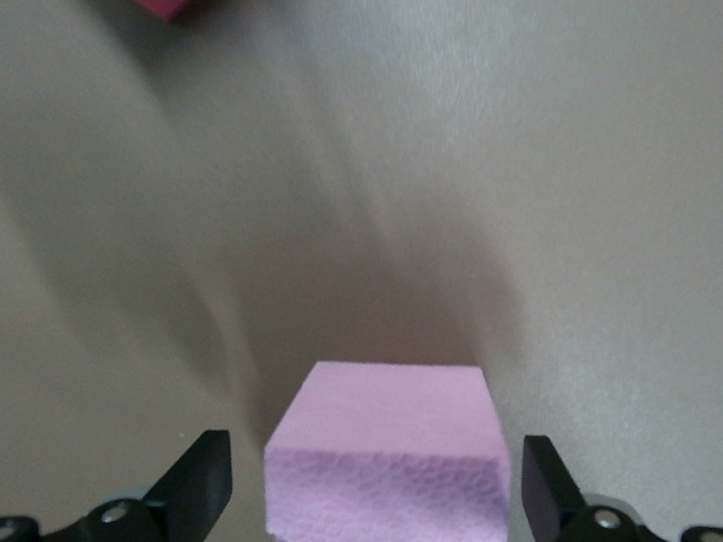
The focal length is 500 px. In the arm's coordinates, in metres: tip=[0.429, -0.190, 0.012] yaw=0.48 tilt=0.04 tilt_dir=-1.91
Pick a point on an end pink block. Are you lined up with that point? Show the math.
End pink block: pixel (389, 460)
Where the gripper would land: (377, 461)
Error right in the picture ≈ 0.008 m
Error up in the picture ≈ 0.022 m
Picture right, in the arm's axes = (cos(yaw), sin(yaw)) = (cos(0.48), sin(0.48)) = (0.887, 0.462)
Picture up, in the arm's axes = (-sin(yaw), cos(yaw)) = (-0.462, 0.887)
Move = error right × picture right + error up × picture up = 0.008 × (0.887, 0.462) + 0.022 × (-0.462, 0.887) = (-0.003, 0.023) m
Goal = tip + move = (0.429, -0.190) + (-0.003, 0.023) = (0.426, -0.167) m
Distance to move = √((-0.003)² + 0.023²) = 0.023 m
Lined up (within 0.02 m)? 0.023 ≥ 0.02, so no
